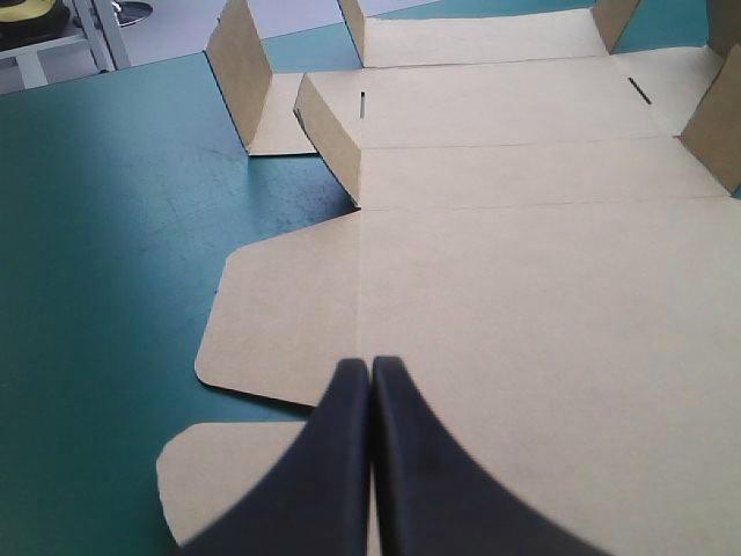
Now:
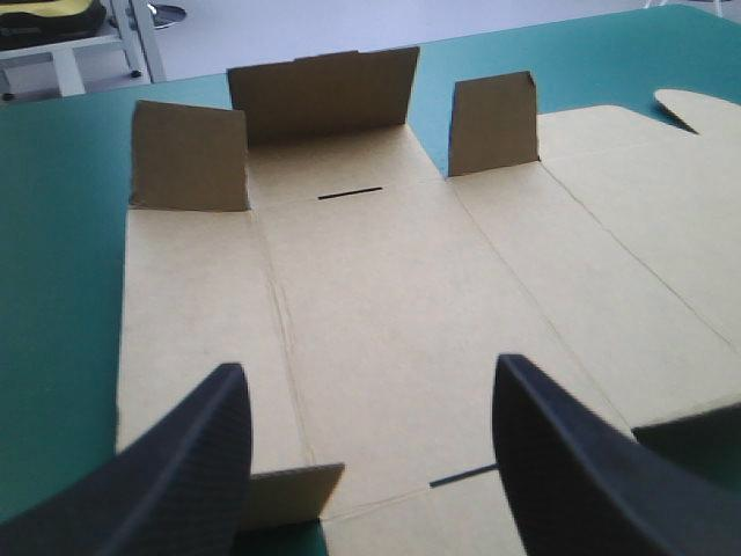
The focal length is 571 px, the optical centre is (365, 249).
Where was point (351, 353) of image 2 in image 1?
[331, 325]
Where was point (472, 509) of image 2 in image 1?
hidden
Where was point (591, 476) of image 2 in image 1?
on the gripper
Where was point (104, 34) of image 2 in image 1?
[69, 34]
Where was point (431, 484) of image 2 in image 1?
hidden
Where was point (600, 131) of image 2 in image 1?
[574, 88]
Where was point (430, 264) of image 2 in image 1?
[408, 231]
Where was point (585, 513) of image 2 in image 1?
on the gripper
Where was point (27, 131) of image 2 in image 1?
out of view
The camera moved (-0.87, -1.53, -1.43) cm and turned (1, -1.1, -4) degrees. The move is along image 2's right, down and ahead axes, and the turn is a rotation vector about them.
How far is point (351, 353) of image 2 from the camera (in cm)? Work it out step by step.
In image 1: (331, 325)
Lens distortion: small
Without the rotation = (331, 325) rotated by (-1, 1.1, 4) degrees = (336, 333)
Disparity in y = 333 - 353 = -20 px
Pixels from centre = 333 - 249 = 84 px
Depth = (focal length * move down - pixels from centre * move ahead) / disparity = (571 * (-1.53) - 84 * (-1.43)) / (-20) = (-873.63 - (-120.12)) / (-20) = -753.51 / (-20) = 37.7 cm
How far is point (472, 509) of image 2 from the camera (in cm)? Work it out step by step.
In image 1: hidden, so can't triangulate
Estimated depth ~ 29.3 cm
